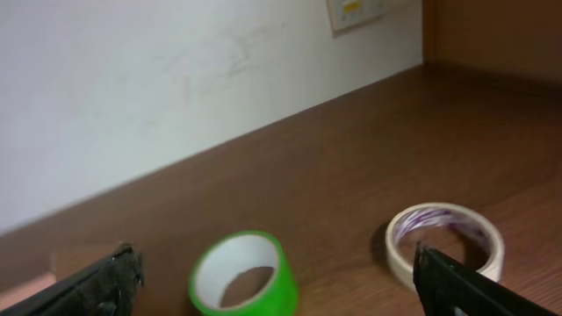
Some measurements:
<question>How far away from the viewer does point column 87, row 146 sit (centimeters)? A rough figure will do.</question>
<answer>56</answer>
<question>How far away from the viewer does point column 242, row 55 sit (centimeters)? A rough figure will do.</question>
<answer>57</answer>
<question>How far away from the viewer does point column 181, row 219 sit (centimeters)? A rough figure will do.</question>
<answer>44</answer>
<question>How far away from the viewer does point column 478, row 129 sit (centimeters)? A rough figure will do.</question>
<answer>41</answer>
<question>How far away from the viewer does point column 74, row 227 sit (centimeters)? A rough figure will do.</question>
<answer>51</answer>
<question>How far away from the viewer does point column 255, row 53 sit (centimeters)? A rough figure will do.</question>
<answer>58</answer>
